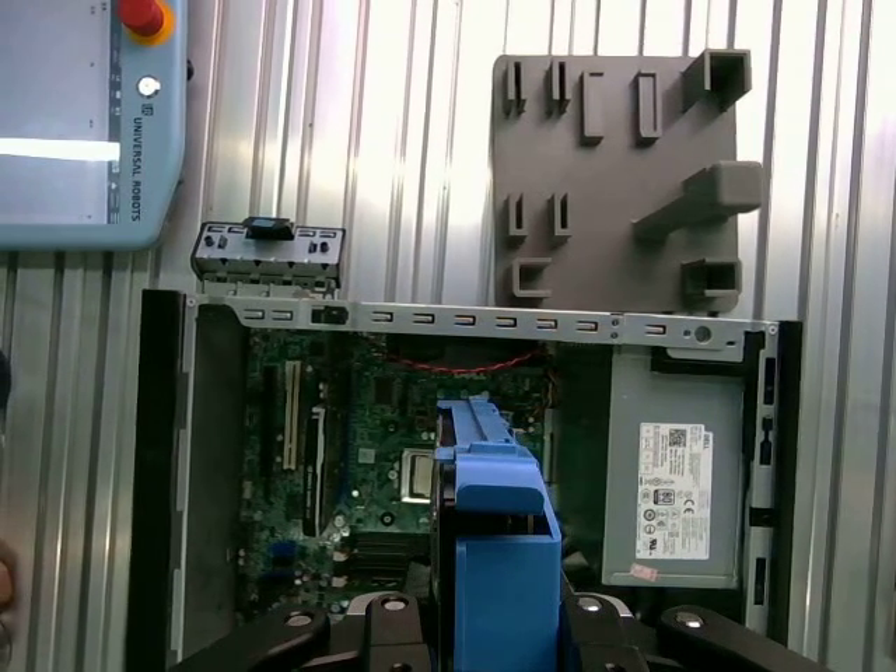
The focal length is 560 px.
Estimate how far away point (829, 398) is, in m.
0.48
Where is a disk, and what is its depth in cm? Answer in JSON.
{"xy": [490, 520], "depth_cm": 11.0}
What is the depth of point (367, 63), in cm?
46.7
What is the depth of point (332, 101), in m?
0.47
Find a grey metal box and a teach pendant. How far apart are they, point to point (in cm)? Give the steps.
Grey metal box: pixel (672, 478), depth ~ 31.5 cm
Teach pendant: pixel (84, 126), depth ~ 42.9 cm
Offset in the image plane ~ 48.1 cm
Depth offset = 42.9 - 31.5 = 11.4 cm
Distance = sqrt(offset in the image plane**2 + depth offset**2) = sqrt(48.1**2 + 11.4**2) = 49.4 cm
